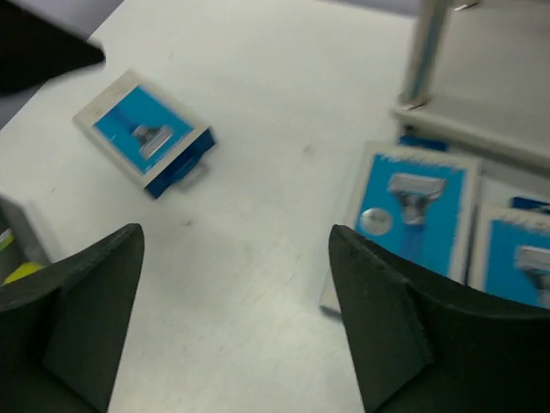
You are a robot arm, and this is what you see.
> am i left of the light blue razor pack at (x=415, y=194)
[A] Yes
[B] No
A
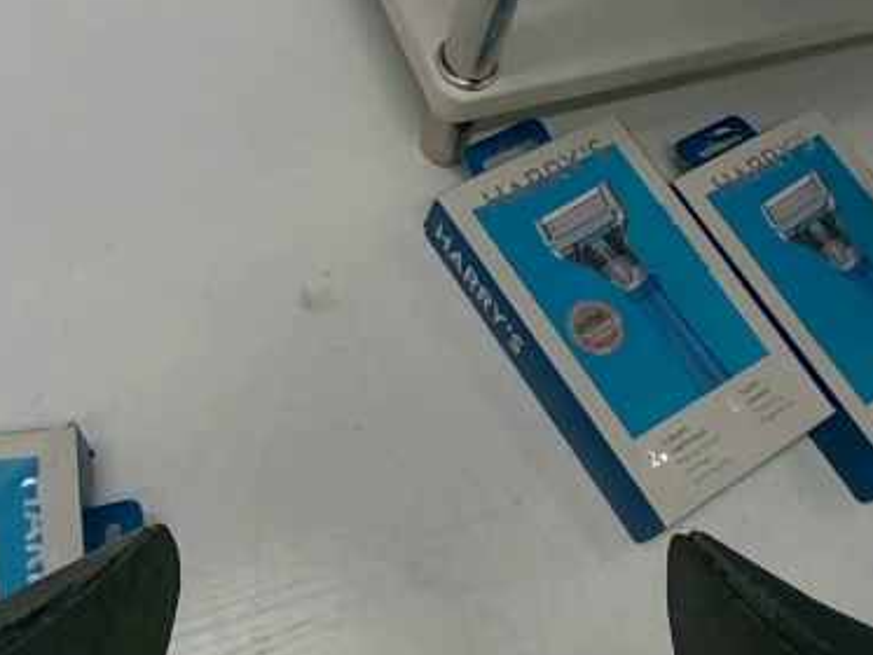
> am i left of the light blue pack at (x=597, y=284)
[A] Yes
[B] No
A
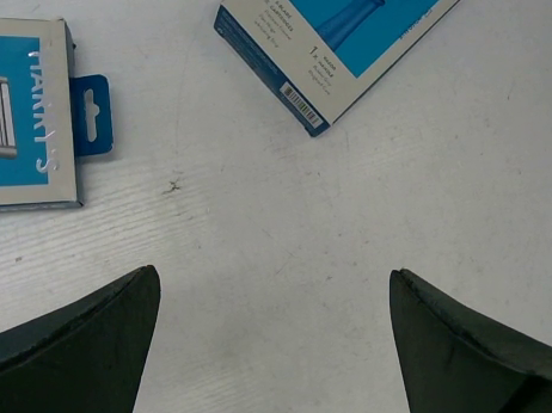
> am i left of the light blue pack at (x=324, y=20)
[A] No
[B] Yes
B
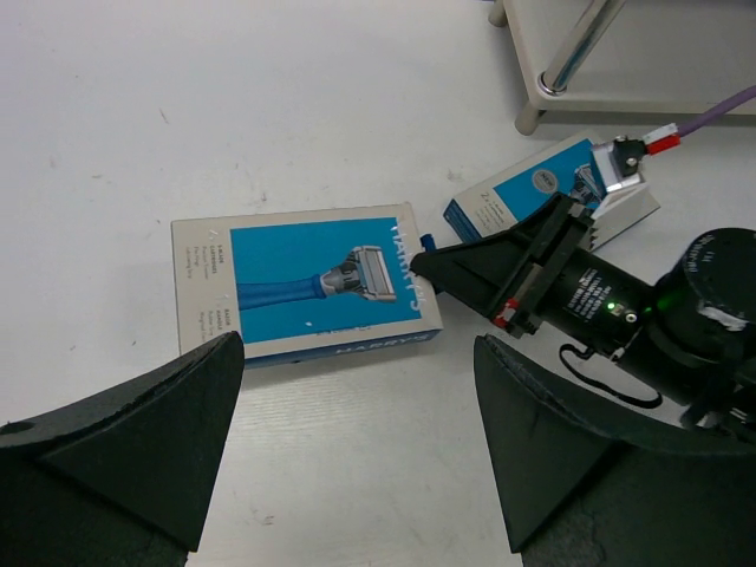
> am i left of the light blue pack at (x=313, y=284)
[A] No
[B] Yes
A
